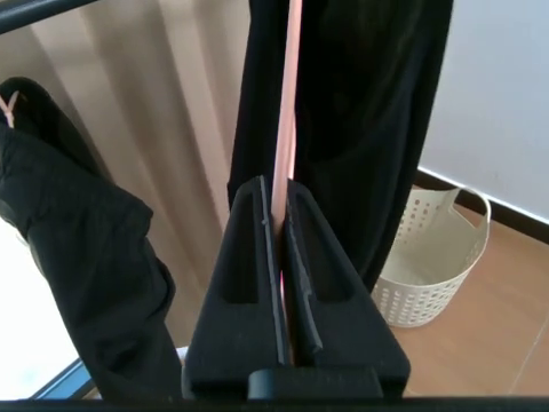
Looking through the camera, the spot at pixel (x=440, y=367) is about 1160 millimeters away.
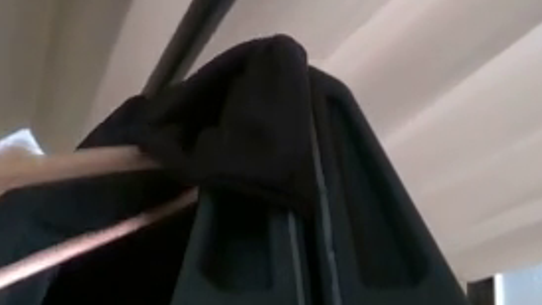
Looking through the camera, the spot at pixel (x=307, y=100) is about 115 millimeters away.
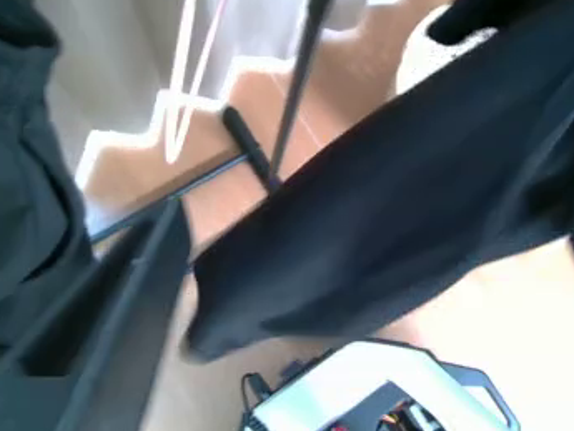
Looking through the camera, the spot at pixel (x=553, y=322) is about 1244 millimeters away.
